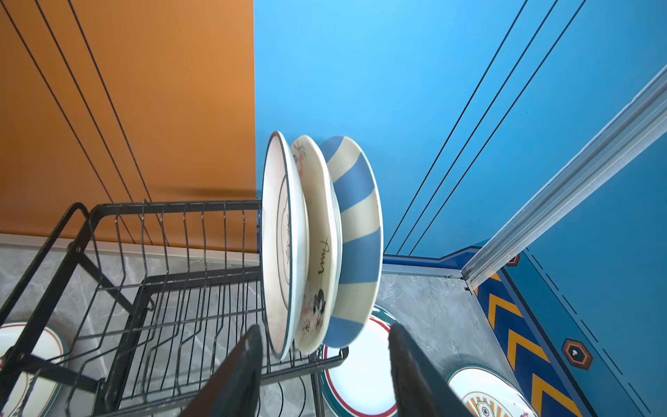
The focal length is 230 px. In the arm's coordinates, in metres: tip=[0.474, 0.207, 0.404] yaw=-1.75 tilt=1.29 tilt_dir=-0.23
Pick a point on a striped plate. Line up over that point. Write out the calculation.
Striped plate: pixel (357, 231)
Where the gripper would land: below the image
Gap right in the image ≈ 0.035 m
Gap up in the image ≈ 0.091 m
Image right, in the arm's axes = (cos(yaw), sin(yaw)) = (cos(-1.75), sin(-1.75)) = (-0.178, -0.984)
Image up, in the arm's axes = (-sin(yaw), cos(yaw)) = (0.984, -0.178)
Move = gap right × image right + gap up × image up = 0.035 × (-0.178, -0.984) + 0.091 × (0.984, -0.178) = (0.083, -0.051) m
Target = tip + move = (0.474, 0.207) + (0.083, -0.051) = (0.557, 0.156) m
Distance to move = √(0.083² + (-0.051)²) = 0.097 m
Lined up before moving (within 0.02 m)? 0.097 ≥ 0.02, so no
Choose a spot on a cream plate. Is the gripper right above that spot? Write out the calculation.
Cream plate: pixel (317, 248)
Where the gripper would land: below the image
Gap right in the image ≈ 0.003 m
Gap up in the image ≈ 0.073 m
Image right, in the arm's axes = (cos(yaw), sin(yaw)) = (cos(-1.75), sin(-1.75)) = (-0.178, -0.984)
Image up, in the arm's axes = (-sin(yaw), cos(yaw)) = (0.984, -0.178)
Move = gap right × image right + gap up × image up = 0.003 × (-0.178, -0.984) + 0.073 × (0.984, -0.178) = (0.071, -0.016) m
Target = tip + move = (0.474, 0.207) + (0.071, -0.016) = (0.545, 0.191) m
Distance to move = √(0.071² + (-0.016)²) = 0.073 m
Lined up (within 0.02 m)? 0.073 ≥ 0.02, so no
